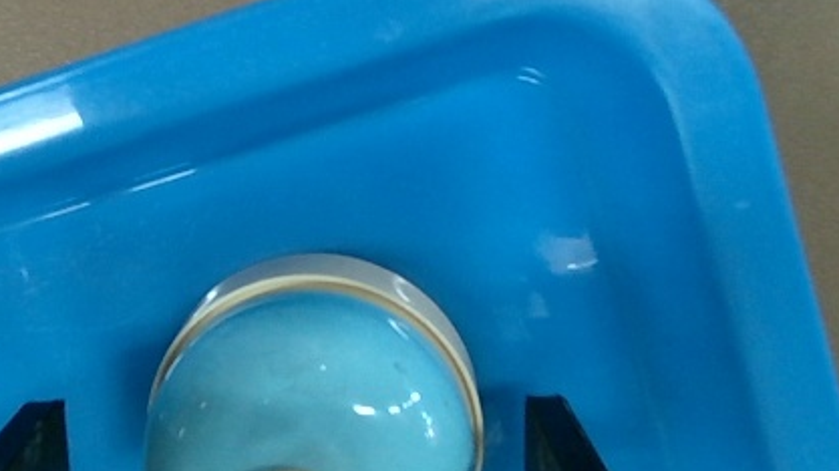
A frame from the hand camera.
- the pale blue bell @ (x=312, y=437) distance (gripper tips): 4.4 cm
